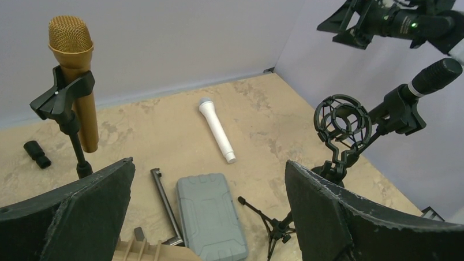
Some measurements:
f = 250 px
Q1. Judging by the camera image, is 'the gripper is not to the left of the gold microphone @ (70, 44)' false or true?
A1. true

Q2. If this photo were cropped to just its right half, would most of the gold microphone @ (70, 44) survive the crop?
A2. no

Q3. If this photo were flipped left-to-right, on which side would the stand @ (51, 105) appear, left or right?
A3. right

